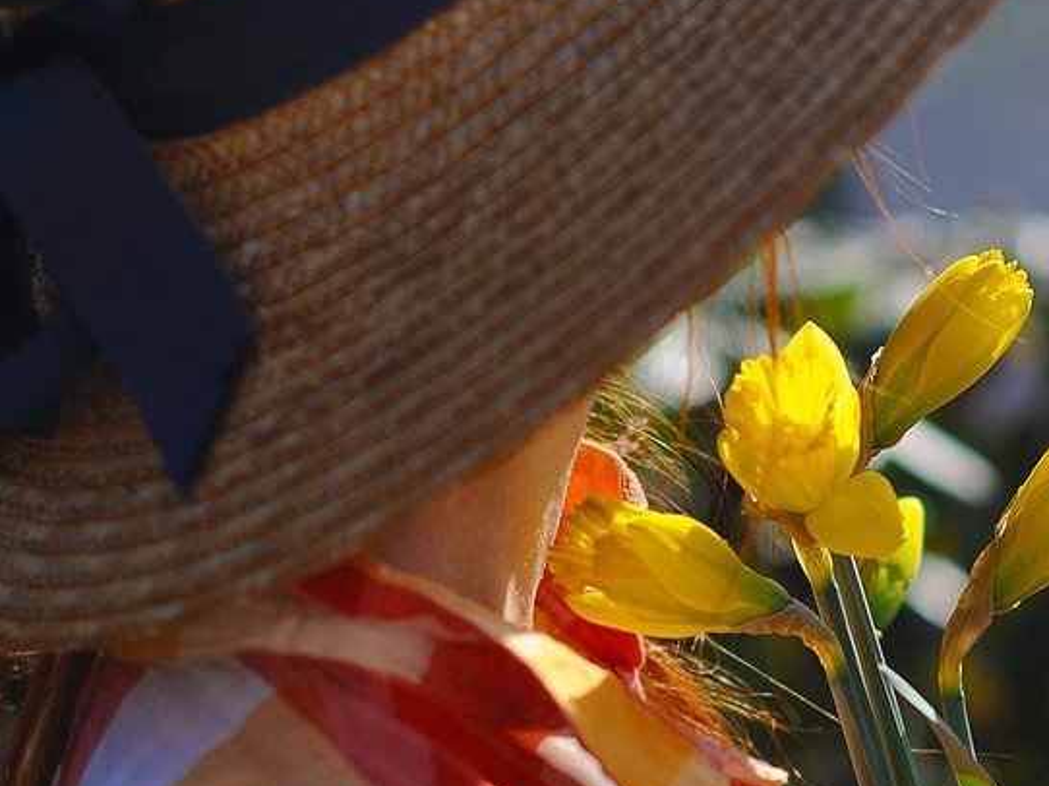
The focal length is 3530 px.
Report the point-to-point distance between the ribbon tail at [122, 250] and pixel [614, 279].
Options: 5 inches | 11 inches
5 inches
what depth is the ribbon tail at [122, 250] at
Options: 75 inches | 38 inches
38 inches
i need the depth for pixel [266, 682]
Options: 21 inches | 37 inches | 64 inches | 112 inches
37 inches
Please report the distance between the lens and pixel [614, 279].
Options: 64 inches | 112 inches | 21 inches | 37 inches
37 inches
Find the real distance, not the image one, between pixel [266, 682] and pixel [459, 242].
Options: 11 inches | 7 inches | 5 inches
5 inches
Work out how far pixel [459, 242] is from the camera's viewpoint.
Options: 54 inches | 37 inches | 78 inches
37 inches
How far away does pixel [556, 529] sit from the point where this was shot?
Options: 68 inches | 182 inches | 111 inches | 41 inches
41 inches
